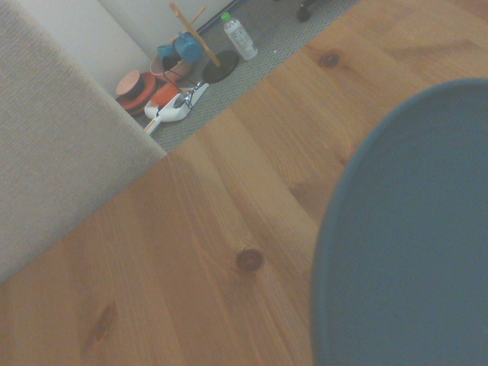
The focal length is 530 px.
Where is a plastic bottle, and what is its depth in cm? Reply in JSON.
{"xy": [240, 38], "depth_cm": 216.8}
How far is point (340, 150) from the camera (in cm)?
44.9
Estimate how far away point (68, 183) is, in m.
0.600
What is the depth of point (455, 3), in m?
0.475
